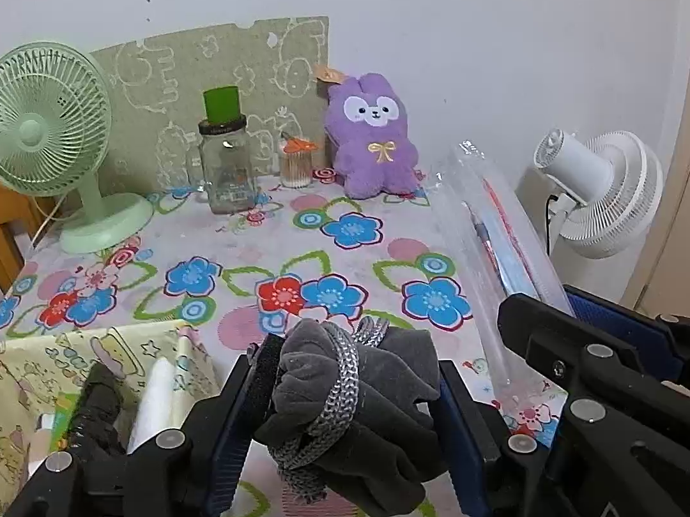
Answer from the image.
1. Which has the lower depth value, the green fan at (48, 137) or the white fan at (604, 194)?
the green fan
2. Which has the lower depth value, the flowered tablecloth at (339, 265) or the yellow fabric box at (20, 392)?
the yellow fabric box
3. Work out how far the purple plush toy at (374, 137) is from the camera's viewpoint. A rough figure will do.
59 cm
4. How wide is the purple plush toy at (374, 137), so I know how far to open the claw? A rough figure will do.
13 cm
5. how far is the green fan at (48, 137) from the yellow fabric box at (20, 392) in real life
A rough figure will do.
31 cm
